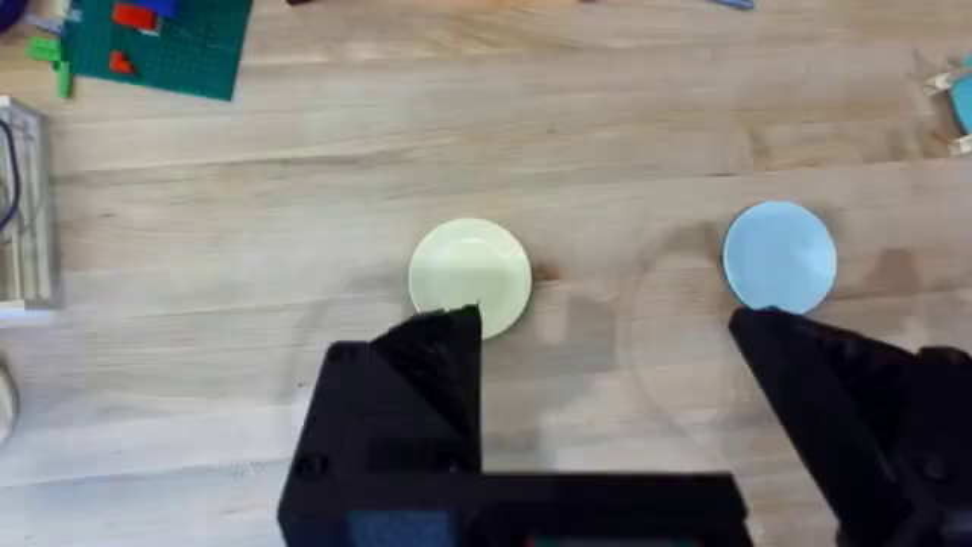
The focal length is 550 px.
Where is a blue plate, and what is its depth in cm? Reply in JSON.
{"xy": [778, 245], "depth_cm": 54.6}
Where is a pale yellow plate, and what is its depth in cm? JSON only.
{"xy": [471, 263], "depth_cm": 52.3}
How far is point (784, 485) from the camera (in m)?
0.534
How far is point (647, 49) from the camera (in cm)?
55.8
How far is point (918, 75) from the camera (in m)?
0.577
